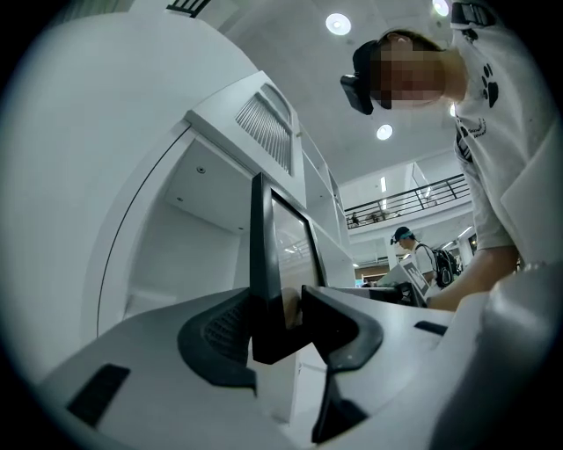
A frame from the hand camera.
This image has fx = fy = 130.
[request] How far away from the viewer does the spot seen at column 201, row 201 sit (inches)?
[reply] About 10.6 inches from the camera.
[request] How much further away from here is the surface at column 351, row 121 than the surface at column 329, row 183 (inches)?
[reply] Depth difference is 61.6 inches.
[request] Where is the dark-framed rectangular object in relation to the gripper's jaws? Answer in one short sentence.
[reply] It is held between the two jaws of the gripper.
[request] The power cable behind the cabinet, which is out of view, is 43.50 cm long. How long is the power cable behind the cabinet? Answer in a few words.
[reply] 43.50 cm
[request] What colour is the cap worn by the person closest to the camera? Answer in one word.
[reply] Black
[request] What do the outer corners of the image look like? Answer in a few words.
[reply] Dark, with a rounded fisheye edge
